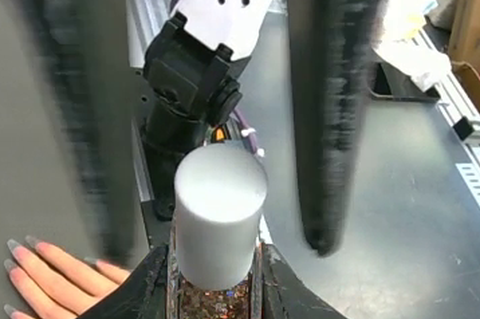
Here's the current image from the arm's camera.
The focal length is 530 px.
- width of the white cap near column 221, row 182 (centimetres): 1.6
